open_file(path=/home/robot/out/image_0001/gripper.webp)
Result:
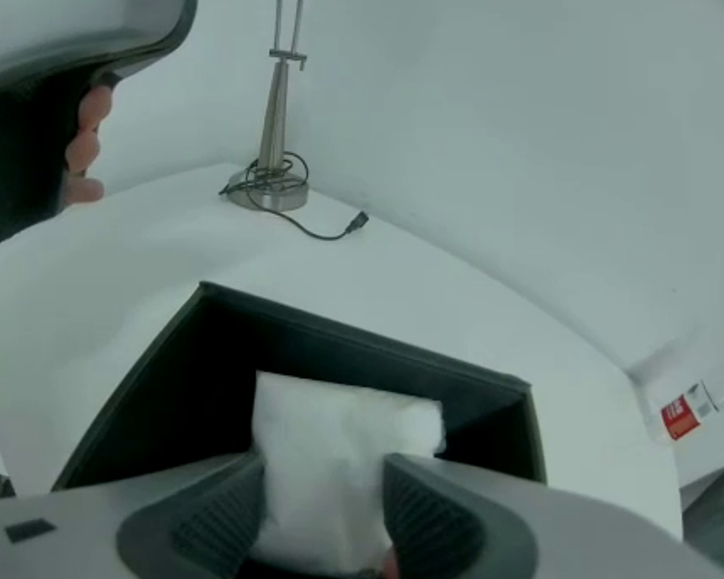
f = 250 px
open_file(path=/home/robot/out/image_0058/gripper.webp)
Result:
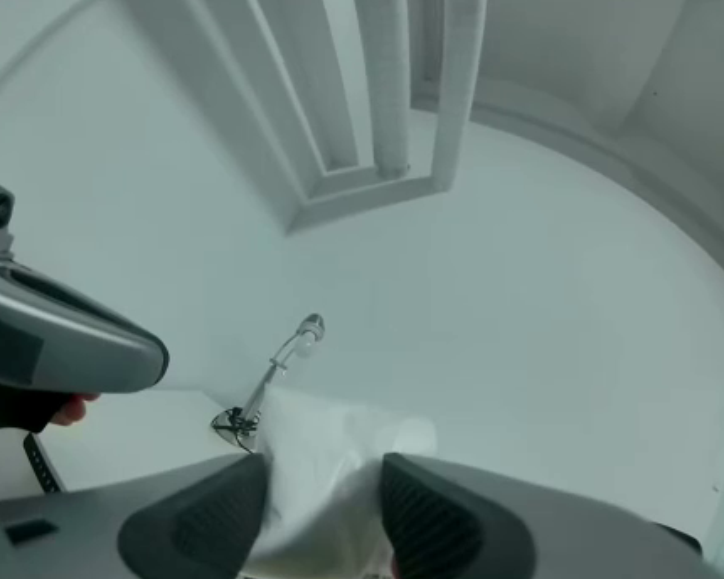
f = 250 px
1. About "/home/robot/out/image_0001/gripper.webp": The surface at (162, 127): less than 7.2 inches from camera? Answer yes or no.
no
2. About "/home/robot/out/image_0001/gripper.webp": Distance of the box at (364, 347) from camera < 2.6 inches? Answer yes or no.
no
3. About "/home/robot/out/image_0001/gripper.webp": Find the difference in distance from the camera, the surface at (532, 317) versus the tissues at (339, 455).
12.0 inches.
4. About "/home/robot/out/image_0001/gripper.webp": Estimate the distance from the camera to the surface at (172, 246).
11.1 inches, roughly.
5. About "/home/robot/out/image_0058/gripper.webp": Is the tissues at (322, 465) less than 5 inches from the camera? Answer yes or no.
yes
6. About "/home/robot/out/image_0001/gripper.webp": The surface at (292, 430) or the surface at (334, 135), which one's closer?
Looks like the surface at (292, 430).
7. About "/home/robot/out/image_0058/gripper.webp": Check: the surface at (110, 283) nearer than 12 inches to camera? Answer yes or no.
no
